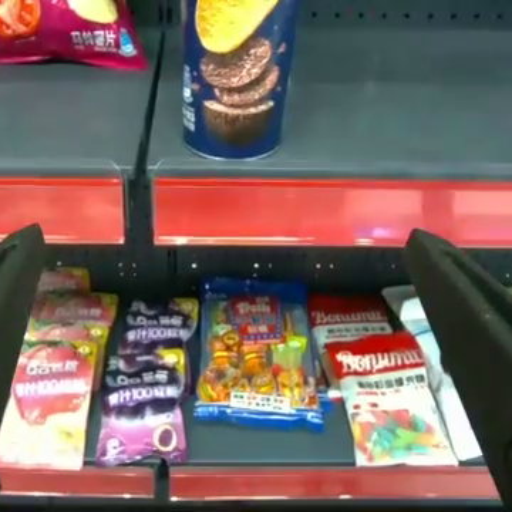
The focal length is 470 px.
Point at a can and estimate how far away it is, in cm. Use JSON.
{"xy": [239, 33], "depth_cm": 23.1}
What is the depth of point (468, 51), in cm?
44.7
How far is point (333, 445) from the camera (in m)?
0.573
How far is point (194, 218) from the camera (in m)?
0.271
